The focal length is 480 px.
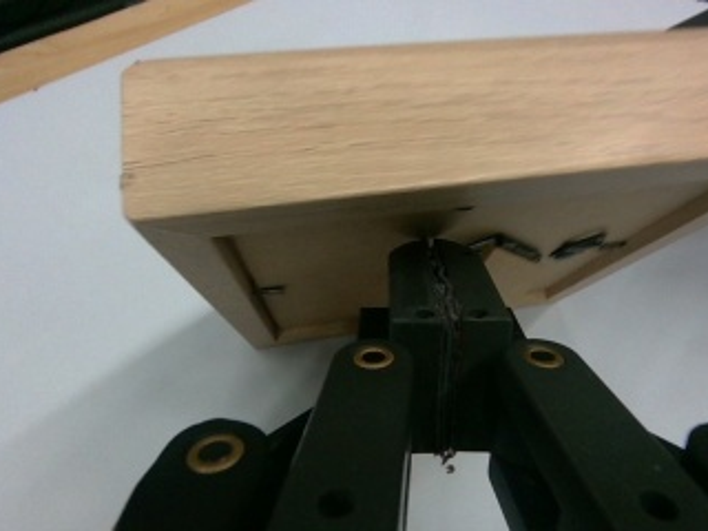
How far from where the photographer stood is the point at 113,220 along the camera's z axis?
0.723 ft

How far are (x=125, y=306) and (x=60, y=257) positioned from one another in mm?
41

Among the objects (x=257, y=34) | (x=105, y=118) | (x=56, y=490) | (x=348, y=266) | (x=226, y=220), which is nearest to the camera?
(x=226, y=220)

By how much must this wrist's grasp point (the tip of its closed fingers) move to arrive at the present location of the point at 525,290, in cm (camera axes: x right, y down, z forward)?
(4.7, 0.2, 6.3)

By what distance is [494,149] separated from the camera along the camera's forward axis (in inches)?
3.21

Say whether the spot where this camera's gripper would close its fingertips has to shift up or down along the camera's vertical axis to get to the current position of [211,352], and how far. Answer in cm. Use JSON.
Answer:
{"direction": "down", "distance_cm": 2.4}

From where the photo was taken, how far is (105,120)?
26.7 centimetres

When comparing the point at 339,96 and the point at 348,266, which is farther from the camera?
the point at 348,266

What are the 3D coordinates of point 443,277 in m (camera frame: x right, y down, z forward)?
(0.016, 0.002, 0.086)

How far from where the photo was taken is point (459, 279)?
84mm

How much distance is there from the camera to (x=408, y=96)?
0.08 m

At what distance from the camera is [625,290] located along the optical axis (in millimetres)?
194

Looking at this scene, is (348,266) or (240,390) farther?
(240,390)

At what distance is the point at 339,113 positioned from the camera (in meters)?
0.08

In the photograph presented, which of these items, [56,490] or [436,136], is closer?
[436,136]

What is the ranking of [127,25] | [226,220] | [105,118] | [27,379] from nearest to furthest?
[226,220], [27,379], [105,118], [127,25]

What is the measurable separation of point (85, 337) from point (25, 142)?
13.3 cm

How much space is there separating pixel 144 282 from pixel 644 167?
18.1 cm

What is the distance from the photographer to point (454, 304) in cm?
7.8

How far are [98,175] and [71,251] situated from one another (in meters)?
0.05

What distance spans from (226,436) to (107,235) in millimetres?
182

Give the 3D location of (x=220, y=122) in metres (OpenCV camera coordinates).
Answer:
(-0.022, -0.024, 0.081)

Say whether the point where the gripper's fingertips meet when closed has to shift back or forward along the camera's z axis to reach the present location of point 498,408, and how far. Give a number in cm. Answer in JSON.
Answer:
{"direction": "back", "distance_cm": 3.8}

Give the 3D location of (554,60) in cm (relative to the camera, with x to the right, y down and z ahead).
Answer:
(3.8, -3.9, 8.8)

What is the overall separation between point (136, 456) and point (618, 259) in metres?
0.17

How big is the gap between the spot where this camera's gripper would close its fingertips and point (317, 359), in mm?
75

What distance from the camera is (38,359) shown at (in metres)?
0.18
